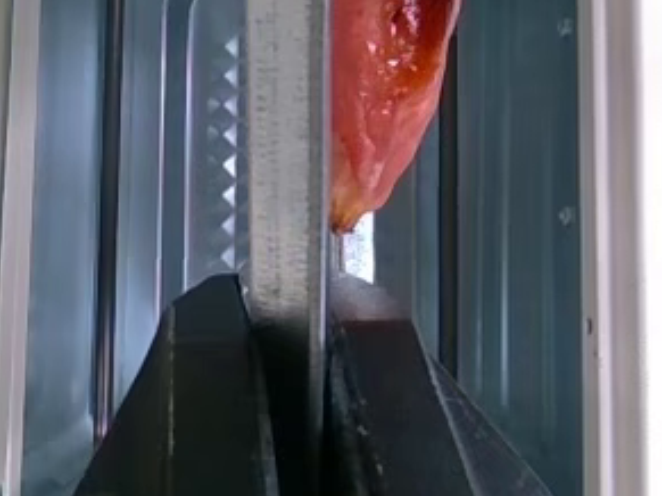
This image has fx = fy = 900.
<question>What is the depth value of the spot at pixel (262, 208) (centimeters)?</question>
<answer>7.6 cm.</answer>
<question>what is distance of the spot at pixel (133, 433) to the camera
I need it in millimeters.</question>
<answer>64 mm.</answer>
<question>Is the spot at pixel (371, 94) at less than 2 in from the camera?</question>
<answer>Nope.</answer>
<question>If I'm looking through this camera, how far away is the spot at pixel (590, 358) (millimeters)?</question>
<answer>239 mm.</answer>
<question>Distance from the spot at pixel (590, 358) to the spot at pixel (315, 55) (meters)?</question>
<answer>0.181 m.</answer>
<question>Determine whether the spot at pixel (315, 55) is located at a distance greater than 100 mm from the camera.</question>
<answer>Nope.</answer>
